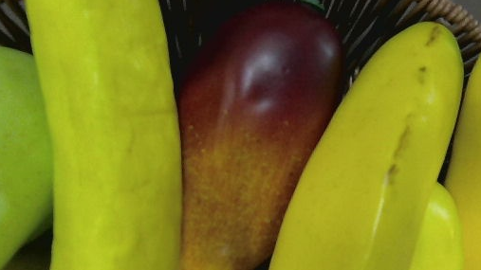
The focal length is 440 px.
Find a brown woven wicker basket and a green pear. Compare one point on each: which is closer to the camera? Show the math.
Brown woven wicker basket: at (373, 0), depth ≈ 17.8 cm
Green pear: at (16, 147), depth ≈ 13.7 cm
Depths: 13.7 < 17.8
Closer: green pear
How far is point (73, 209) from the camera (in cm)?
13.5
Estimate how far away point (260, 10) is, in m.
0.16
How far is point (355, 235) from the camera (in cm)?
13.1
